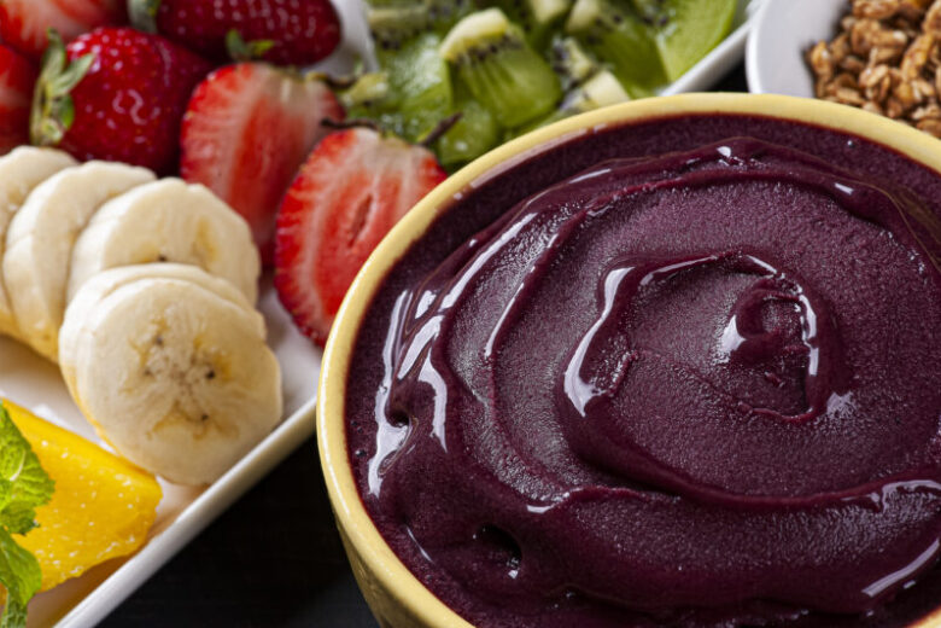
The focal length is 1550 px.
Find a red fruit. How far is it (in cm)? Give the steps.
Pixel: (344, 217)
Opposite edges: (288, 309), (392, 138)
Size in pixels = √((392 - 288)² + (309 - 138)²) = 200 px
Real size ≈ 3.3 cm
Depth = focal length × real size / size in pixels = 1550 × 3.3 / 200 = 25.6 cm
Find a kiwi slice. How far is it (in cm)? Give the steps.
Pixel: (501, 68)
Opposite edges: (459, 22), (544, 114)
Size in pixels = √((544 - 459)² + (114 - 22)²) = 125 px
Real size ≈ 2.2 cm
Depth = focal length × real size / size in pixels = 1550 × 2.2 / 125 = 27.3 cm
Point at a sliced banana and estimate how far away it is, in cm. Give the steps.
Pixel: (175, 377)
Opposite edges: (76, 297), (259, 440)
Size in pixels = √((259 - 76)² + (440 - 297)²) = 232 px
Real size ≈ 3.5 cm
Depth = focal length × real size / size in pixels = 1550 × 3.5 / 232 = 23.4 cm
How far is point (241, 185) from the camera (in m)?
0.271
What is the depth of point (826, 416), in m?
0.166
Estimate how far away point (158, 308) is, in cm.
23.5
